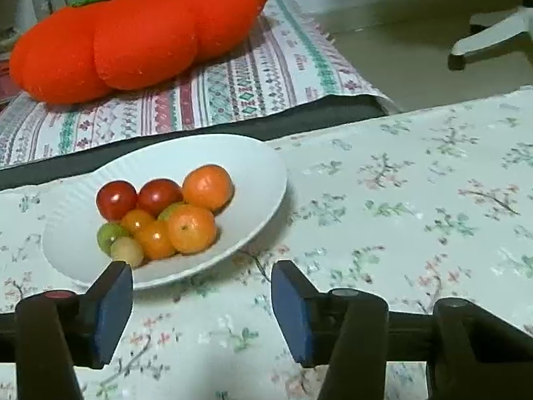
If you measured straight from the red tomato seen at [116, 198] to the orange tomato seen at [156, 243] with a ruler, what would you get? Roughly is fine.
65 mm

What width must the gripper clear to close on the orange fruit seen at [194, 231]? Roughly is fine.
35 mm

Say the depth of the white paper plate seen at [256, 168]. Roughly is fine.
420 mm

